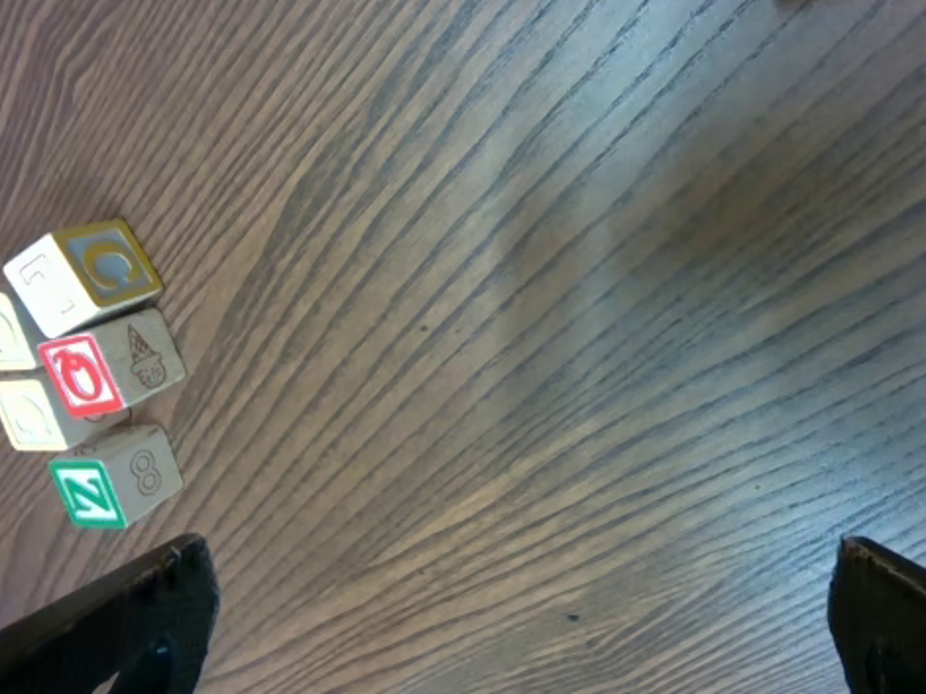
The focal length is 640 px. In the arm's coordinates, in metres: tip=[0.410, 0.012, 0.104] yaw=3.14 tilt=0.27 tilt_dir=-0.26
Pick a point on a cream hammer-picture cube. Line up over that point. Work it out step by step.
Cream hammer-picture cube: pixel (81, 274)
Where the gripper would land: (615, 329)
Offset right in the picture ≈ -0.176 m
Offset up in the picture ≈ 0.011 m
Picture right, in the arm's axes = (cos(yaw), sin(yaw)) = (cos(3.14), sin(3.14)) = (-1.000, 0.002)
Picture up, in the arm's axes = (-sin(yaw), cos(yaw)) = (-0.002, -1.000)
Move = offset right · picture right + offset up · picture up = -0.176 · (-1.000, 0.002) + 0.011 · (-0.002, -1.000) = (0.176, -0.011) m
Goal = tip + move = (0.410, 0.012) + (0.176, -0.011) = (0.586, 0.001) m
Distance to move = √(0.176² + (-0.011)²) = 0.176 m
Lined up already (within 0.02 m)? 0.176 ≥ 0.02, so no
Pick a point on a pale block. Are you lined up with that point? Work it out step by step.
Pale block: pixel (116, 476)
Where the gripper would land: (615, 329)
Offset right in the picture ≈ -0.189 m
Offset up in the picture ≈ -0.073 m
Picture right, in the arm's axes = (cos(yaw), sin(yaw)) = (cos(3.14), sin(3.14)) = (-1.000, 0.002)
Picture up, in the arm's axes = (-sin(yaw), cos(yaw)) = (-0.002, -1.000)
Move = offset right · picture right + offset up · picture up = -0.189 · (-1.000, 0.002) + (-0.073) · (-0.002, -1.000) = (0.189, 0.073) m
Goal = tip + move = (0.410, 0.012) + (0.189, 0.073) = (0.599, 0.085) m
Distance to move = √(0.189² + 0.073²) = 0.203 m
Lined up (within 0.02 m)? 0.203 ≥ 0.02, so no
